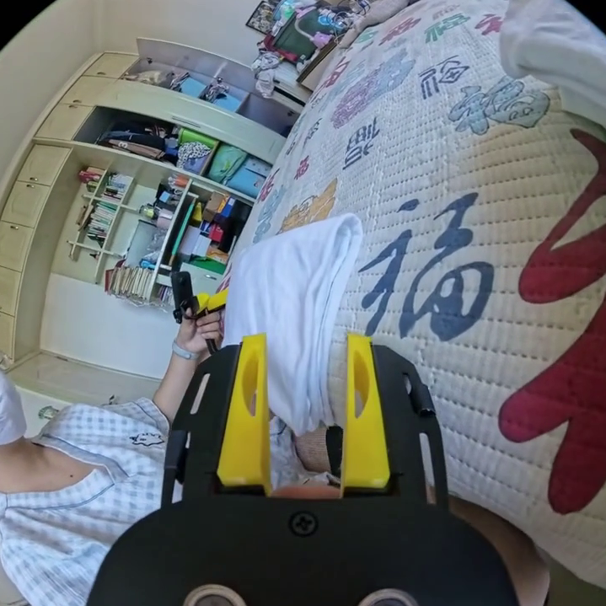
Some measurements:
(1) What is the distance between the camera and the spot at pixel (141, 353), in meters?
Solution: 2.433 m.
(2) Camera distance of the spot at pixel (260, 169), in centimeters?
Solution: 246.9 cm.
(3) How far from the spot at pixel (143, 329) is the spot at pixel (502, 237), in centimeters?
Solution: 309.1 cm.
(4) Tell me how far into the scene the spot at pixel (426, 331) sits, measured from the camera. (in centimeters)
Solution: 12.1 cm.
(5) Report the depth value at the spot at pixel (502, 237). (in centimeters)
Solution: 9.6 cm.
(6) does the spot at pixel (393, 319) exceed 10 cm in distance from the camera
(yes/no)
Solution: Yes.
